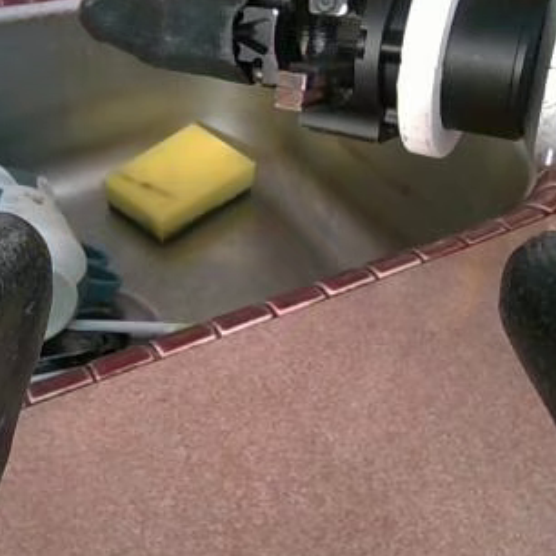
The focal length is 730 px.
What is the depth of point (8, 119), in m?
0.50
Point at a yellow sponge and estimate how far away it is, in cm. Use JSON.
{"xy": [191, 171], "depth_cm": 54.0}
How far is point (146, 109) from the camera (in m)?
0.55
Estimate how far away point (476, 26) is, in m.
0.20
